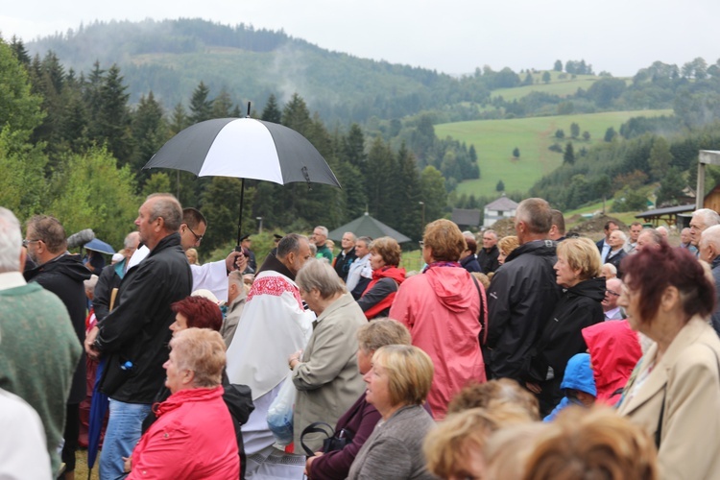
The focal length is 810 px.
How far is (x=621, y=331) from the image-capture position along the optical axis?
13.6ft

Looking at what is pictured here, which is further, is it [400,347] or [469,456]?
[400,347]

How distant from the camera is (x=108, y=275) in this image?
685 cm

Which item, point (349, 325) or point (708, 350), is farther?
point (349, 325)

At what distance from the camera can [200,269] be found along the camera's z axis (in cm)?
661

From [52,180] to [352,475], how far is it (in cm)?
5049

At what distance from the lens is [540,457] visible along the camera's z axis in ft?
4.62

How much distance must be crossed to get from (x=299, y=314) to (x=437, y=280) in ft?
3.51

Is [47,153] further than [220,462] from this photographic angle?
Yes

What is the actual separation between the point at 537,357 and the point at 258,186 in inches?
2380

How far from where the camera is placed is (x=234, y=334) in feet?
18.6

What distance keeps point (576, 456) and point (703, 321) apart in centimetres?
146

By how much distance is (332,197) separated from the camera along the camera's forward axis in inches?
2753

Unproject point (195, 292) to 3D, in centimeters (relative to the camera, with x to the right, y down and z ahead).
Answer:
(-122, 39, 600)

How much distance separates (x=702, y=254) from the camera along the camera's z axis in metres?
5.33

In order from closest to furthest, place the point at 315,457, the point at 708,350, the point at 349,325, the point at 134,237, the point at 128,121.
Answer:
1. the point at 708,350
2. the point at 315,457
3. the point at 349,325
4. the point at 134,237
5. the point at 128,121

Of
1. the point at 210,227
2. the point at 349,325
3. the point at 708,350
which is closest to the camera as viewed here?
the point at 708,350

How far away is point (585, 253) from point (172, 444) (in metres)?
2.66

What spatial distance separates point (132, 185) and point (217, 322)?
2191 inches

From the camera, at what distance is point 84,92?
74688 millimetres

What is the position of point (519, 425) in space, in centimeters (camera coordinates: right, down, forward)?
(32, 37, 160)

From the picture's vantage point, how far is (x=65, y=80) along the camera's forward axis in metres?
74.6

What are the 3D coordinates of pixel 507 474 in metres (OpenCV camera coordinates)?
(0.27, 0.43, 1.48)
